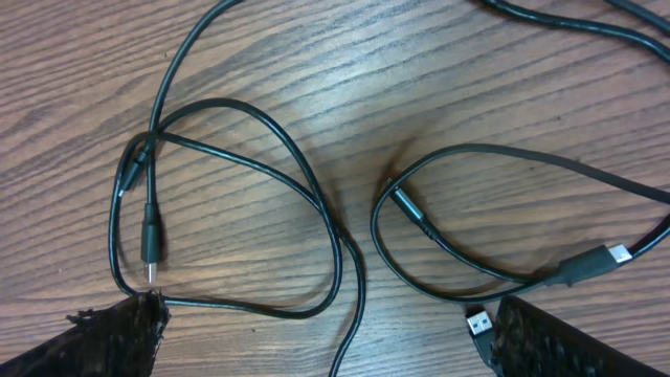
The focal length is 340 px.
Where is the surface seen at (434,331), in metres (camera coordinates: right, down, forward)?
(0.064, 0.090, 0.211)

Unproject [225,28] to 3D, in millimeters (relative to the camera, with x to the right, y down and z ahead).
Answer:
(-59, -87, 187)

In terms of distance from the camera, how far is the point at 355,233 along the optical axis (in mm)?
203

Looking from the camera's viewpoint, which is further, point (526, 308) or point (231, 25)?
point (231, 25)

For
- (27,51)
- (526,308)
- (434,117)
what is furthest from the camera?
(27,51)

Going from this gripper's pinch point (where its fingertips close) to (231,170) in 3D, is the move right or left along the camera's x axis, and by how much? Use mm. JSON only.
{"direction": "left", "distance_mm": 60}

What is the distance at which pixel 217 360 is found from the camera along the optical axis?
0.237m

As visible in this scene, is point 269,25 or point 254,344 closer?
point 269,25

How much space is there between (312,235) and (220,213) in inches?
2.33

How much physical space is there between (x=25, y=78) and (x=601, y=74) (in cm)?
32.7

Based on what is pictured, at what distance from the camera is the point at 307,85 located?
188 mm

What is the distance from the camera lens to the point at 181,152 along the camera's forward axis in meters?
0.206

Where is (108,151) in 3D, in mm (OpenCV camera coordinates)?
(-141, -22, 212)

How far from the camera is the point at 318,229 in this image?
206 millimetres

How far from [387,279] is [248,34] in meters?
0.163

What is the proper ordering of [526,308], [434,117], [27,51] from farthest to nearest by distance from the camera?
[27,51] → [434,117] → [526,308]

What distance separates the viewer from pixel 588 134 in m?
0.175

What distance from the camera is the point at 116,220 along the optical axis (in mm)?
221

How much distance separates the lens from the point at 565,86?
171 mm

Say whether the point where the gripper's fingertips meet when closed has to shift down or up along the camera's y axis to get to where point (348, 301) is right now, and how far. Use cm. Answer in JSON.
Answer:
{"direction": "down", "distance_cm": 3.7}

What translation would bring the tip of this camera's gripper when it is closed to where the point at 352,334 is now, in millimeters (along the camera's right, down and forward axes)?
(13, 59, 120)

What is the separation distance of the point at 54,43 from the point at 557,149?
29.3cm

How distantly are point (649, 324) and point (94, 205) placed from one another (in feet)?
1.132

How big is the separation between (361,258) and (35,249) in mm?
228

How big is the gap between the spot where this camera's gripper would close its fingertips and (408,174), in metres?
0.109

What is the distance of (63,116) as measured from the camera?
211 millimetres

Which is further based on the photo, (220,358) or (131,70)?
(220,358)
